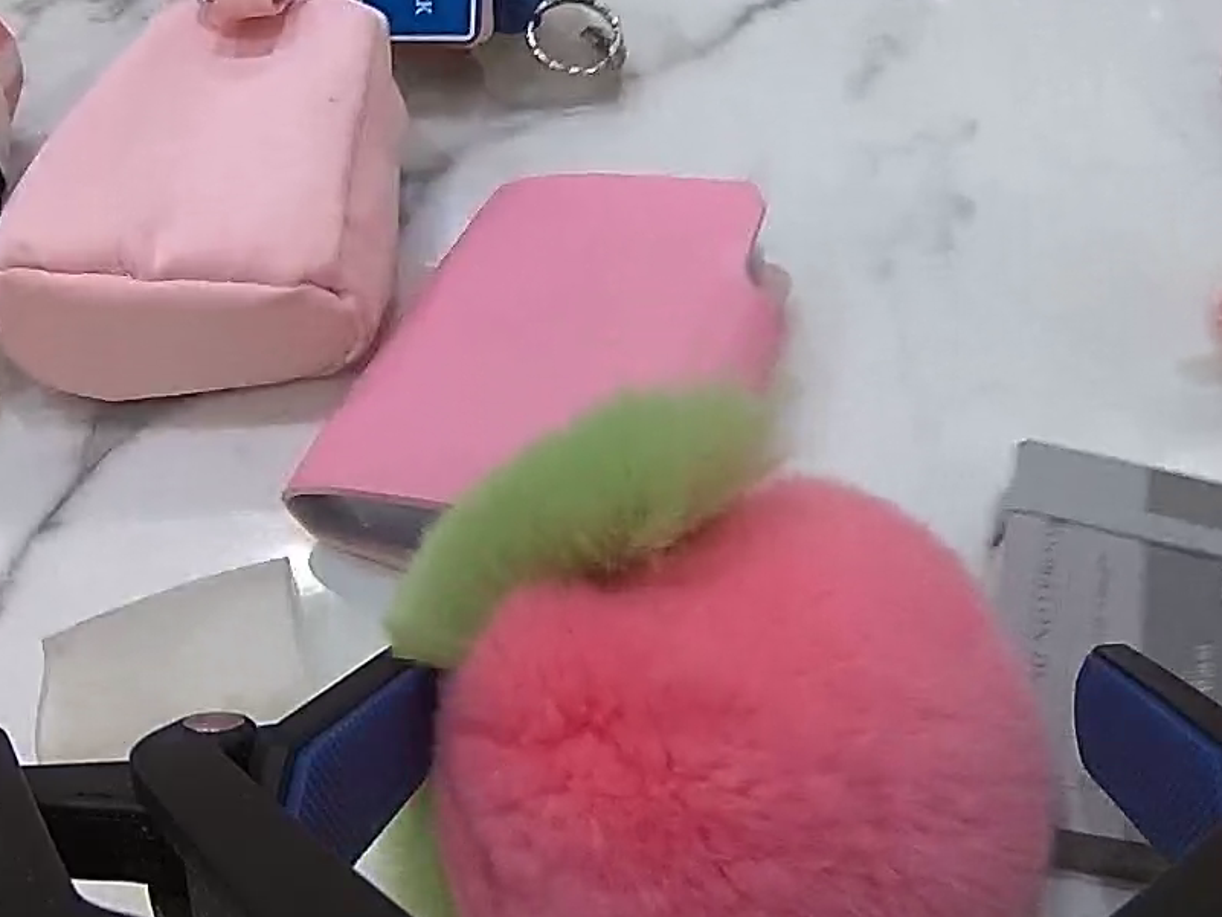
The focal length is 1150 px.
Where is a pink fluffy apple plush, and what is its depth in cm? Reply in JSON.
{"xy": [737, 727], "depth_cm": 12.0}
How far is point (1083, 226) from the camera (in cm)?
30.0
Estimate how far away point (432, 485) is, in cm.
19.6
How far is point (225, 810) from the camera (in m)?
0.081
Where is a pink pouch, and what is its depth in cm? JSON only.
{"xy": [203, 231], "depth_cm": 20.8}
